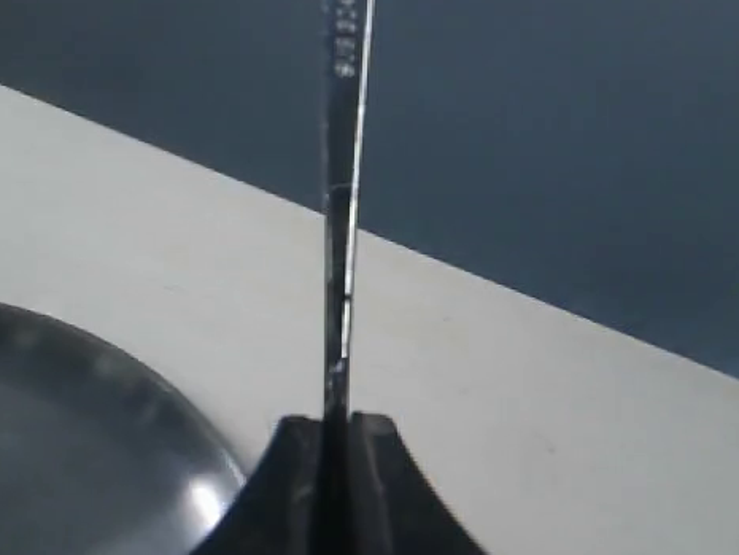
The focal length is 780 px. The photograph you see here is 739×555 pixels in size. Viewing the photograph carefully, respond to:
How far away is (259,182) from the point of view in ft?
1.306

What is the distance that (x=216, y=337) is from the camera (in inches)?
12.82

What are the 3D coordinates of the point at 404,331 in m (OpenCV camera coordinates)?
(0.016, 0.025, 0.369)

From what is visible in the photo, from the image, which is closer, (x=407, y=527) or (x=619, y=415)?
(x=407, y=527)

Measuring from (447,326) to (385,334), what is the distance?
36 mm

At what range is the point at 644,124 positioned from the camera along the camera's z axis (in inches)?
13.89

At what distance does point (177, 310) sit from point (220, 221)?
0.055 meters

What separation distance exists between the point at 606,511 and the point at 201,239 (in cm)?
21.9

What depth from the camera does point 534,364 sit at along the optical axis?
391 mm

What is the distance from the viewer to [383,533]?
0.084 m

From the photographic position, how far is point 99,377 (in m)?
0.280

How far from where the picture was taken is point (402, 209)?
0.409 metres

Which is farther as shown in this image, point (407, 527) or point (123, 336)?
point (123, 336)

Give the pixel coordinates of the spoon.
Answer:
[337, 151]

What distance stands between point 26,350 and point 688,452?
1.029 feet

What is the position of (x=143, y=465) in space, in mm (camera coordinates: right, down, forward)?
(-79, 66, 275)

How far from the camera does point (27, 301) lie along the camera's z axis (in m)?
0.299

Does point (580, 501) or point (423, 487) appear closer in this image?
point (423, 487)
